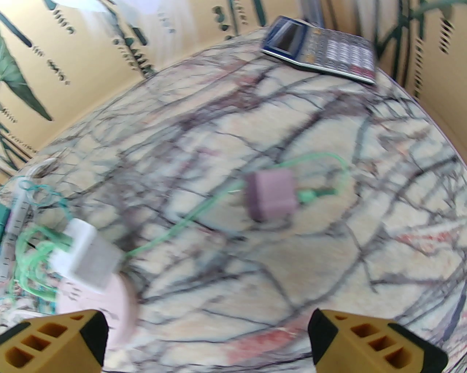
1. Quick one: lateral offset from the jaws to the mauve plug? Give it in centimeters. Return JSON. Positive means left.
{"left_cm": -5.1}
2. How far away does the mauve plug sit from the point where this was shot? Give it in centimeters. Return JSON.
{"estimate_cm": 20.7}
